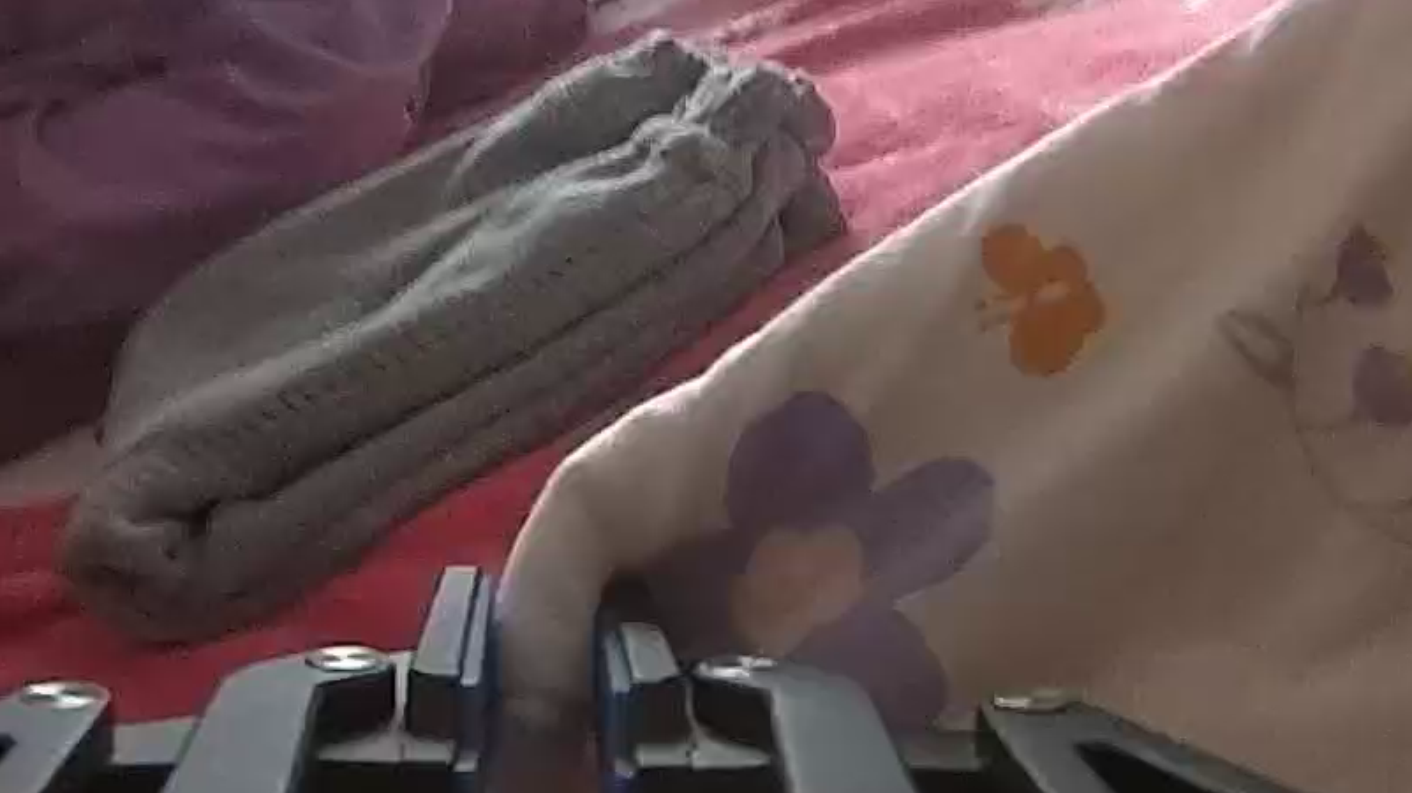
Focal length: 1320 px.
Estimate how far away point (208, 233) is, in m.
0.490
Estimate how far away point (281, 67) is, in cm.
54.5
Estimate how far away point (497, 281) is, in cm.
34.8
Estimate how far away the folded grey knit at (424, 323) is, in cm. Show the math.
Actual size: about 23.9 cm
Edges: (66, 547), (811, 83)
Size in the image = sqrt((811 - 66)^2 + (547 - 83)^2) = 878 px
Distance from the camera = focal length * actual size / size in the image = 1320 * 23.9 / 878 = 35.9 cm
